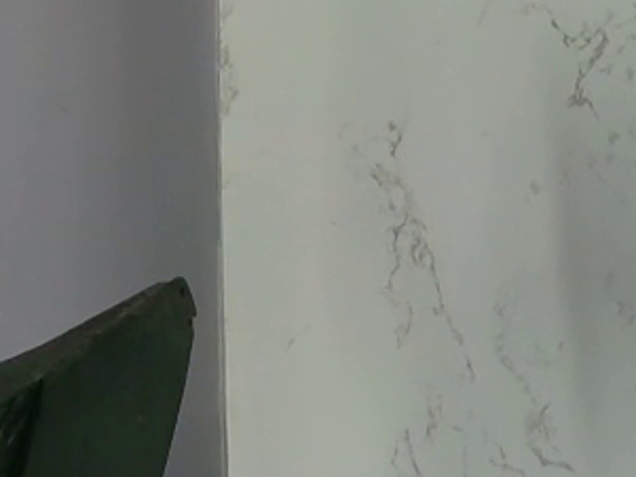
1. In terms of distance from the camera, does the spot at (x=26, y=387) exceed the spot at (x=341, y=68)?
No
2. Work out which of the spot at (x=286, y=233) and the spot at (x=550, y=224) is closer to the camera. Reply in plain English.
The spot at (x=550, y=224) is in front.
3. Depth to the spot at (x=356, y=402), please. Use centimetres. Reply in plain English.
30.2 cm or so.
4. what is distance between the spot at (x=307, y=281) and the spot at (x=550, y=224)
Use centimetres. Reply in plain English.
Roughly 10.4 cm.
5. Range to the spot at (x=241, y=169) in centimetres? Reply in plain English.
Maybe 34.1 cm.
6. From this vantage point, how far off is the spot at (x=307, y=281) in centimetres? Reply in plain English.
Around 31.8 cm.
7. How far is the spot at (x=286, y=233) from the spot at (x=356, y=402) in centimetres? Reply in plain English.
7.0 cm
